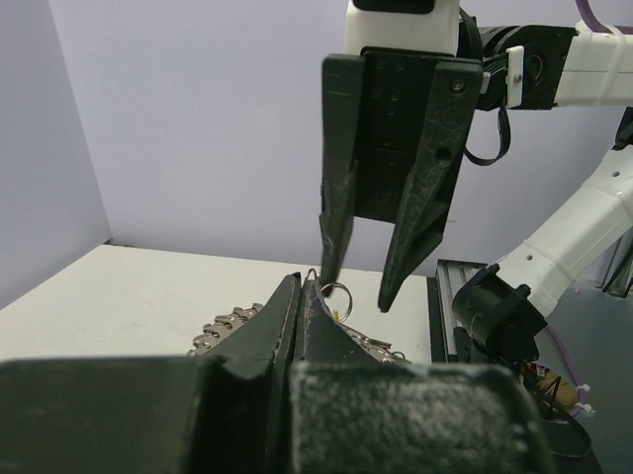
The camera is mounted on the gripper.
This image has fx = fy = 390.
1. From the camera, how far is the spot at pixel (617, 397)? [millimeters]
about 472 millimeters
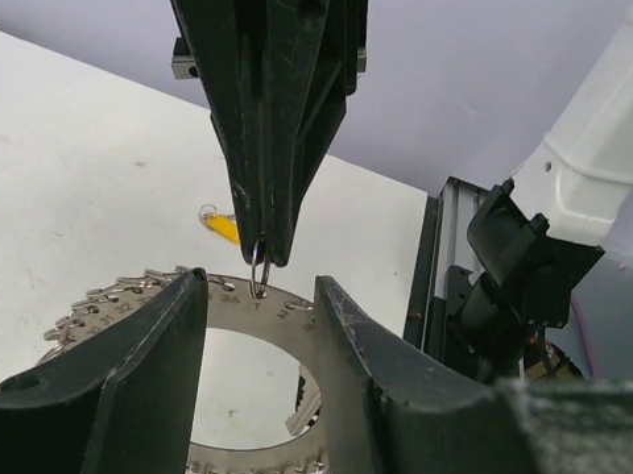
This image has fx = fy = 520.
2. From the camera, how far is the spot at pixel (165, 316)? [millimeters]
about 105 millimeters
